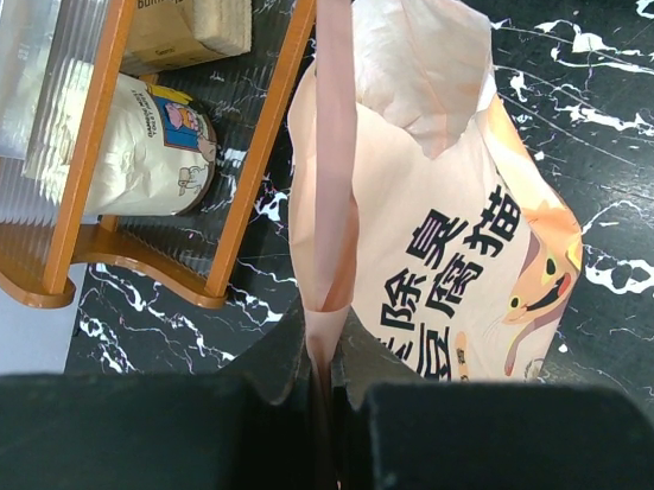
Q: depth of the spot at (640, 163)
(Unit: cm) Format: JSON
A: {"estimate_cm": 29.9}
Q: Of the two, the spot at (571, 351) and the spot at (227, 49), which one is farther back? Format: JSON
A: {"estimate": "spot at (227, 49)"}
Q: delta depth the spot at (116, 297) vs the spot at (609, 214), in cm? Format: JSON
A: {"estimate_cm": 23.4}
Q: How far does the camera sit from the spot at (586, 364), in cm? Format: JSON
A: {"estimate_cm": 31.6}
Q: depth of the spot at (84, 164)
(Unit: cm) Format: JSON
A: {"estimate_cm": 31.8}
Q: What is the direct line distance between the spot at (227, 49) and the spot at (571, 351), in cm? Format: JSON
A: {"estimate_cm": 37.0}
